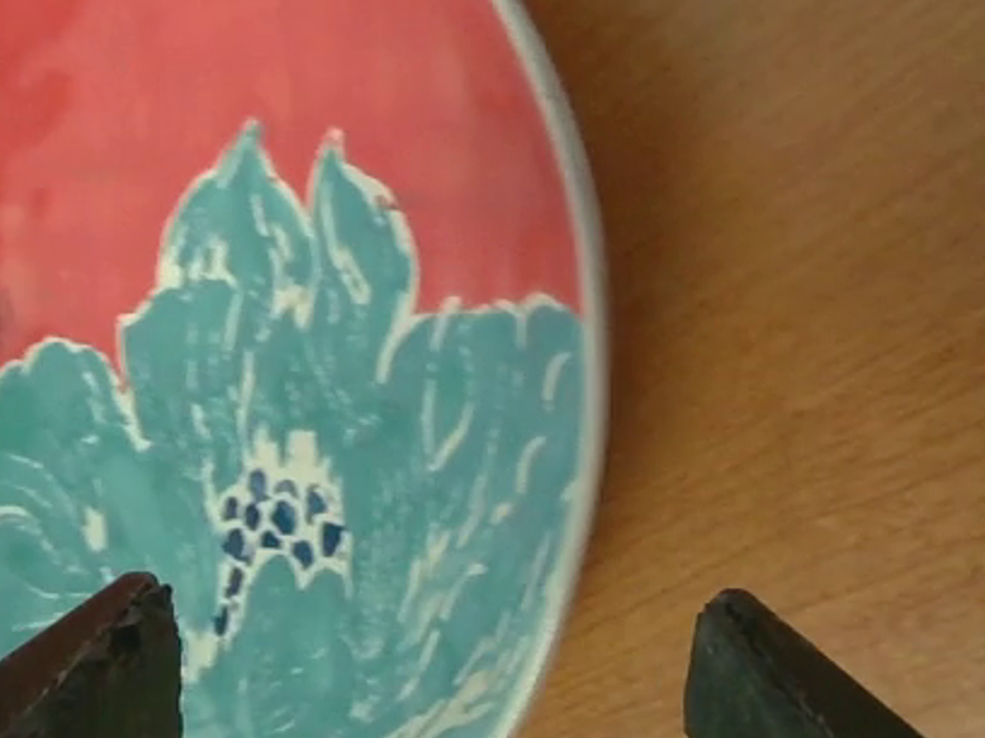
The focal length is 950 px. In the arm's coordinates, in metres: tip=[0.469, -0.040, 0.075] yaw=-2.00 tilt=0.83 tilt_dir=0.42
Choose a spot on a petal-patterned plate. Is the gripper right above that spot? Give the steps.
Petal-patterned plate: pixel (254, 244)
Where the gripper would land: (705, 520)
Offset right in the picture ≈ -0.090 m
Offset up in the picture ≈ 0.047 m
Picture right, in the arm's axes = (cos(yaw), sin(yaw)) = (cos(-2.00), sin(-2.00)) = (-0.416, -0.909)
Picture up, in the arm's axes = (-sin(yaw), cos(yaw)) = (0.909, -0.416)
Move = offset right · picture right + offset up · picture up = -0.090 · (-0.416, -0.909) + 0.047 · (0.909, -0.416) = (0.080, 0.062) m
Goal = tip + move = (0.469, -0.040) + (0.080, 0.062) = (0.549, 0.022) m
Length of the move = √(0.080² + 0.062²) = 0.101 m
Lined up (within 0.02 m)? 0.101 ≥ 0.02, so no
